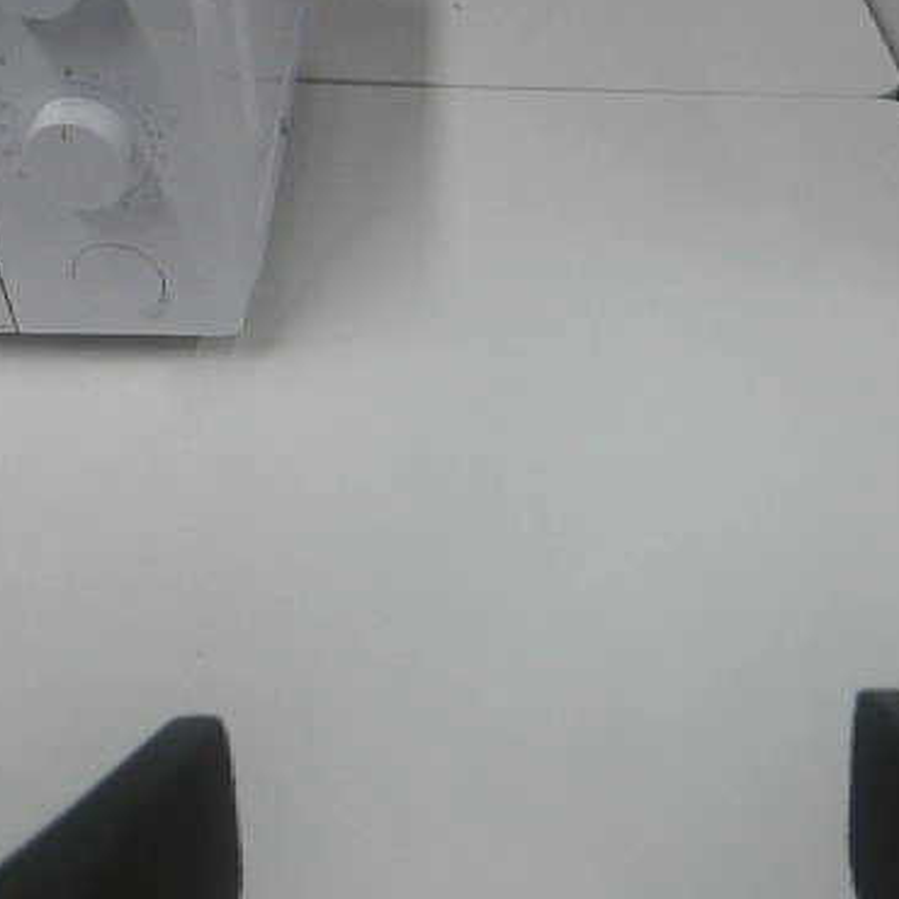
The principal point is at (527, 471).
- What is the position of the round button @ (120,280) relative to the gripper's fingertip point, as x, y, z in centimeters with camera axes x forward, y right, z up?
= (36.9, -16.3, 10.7)
